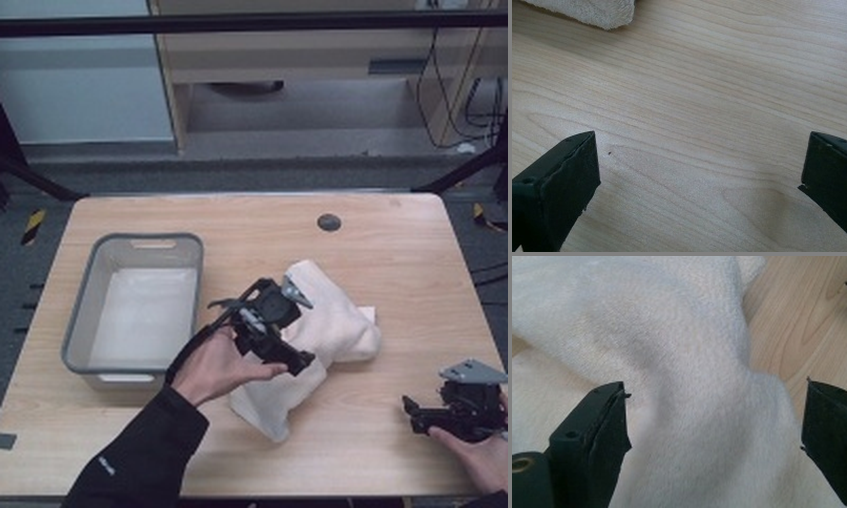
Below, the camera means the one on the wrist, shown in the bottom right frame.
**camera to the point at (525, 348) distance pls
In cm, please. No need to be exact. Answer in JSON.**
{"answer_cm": 24}

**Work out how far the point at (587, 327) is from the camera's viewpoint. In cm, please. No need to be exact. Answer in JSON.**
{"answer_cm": 19}

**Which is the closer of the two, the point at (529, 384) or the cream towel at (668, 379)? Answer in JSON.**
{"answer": "cream towel at (668, 379)"}

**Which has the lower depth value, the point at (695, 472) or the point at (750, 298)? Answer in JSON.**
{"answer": "point at (695, 472)"}

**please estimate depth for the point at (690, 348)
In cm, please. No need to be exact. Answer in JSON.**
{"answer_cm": 17}

